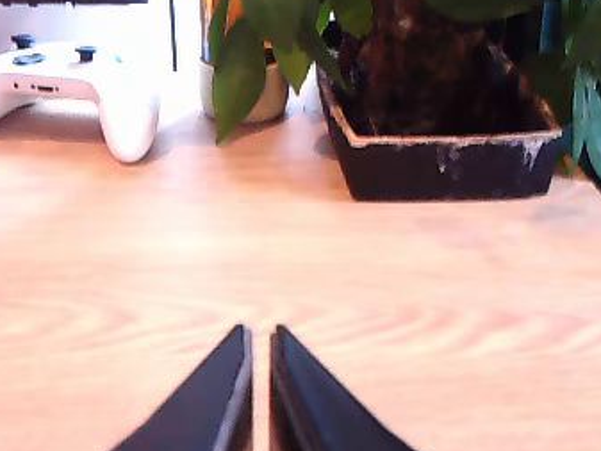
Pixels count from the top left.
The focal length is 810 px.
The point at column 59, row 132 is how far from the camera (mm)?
roughly 551 mm
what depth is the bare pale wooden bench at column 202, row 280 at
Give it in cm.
roughly 40.8 cm
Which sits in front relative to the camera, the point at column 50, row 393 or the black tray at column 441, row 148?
the point at column 50, row 393
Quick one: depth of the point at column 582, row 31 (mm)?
roughly 462 mm
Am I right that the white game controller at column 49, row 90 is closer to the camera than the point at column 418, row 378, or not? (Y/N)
N
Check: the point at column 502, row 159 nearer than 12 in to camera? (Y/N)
N
